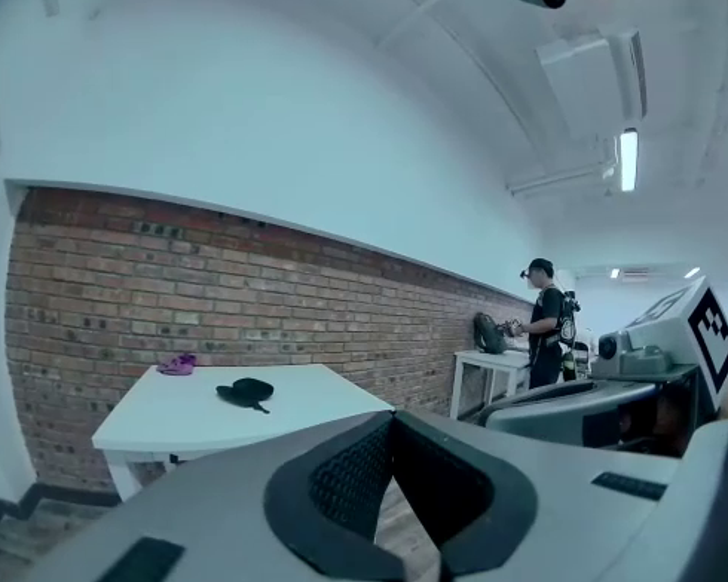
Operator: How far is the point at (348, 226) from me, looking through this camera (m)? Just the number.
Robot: 1.17
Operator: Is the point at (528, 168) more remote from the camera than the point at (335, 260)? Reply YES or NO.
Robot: YES
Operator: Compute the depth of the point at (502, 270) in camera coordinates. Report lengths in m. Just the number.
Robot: 2.08
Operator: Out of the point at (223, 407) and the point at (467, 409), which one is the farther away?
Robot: point at (467, 409)
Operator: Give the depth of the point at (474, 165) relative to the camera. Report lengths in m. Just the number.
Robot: 1.90
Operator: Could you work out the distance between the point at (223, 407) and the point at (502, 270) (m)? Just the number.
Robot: 2.48
